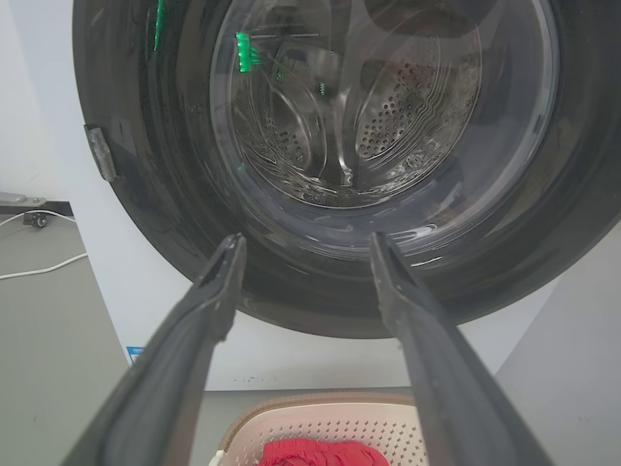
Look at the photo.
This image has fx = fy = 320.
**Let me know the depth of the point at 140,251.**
36.4 centimetres

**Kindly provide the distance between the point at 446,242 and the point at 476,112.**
14.7 centimetres

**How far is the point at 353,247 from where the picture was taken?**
38.7 centimetres

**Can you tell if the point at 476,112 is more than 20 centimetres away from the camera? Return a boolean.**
true

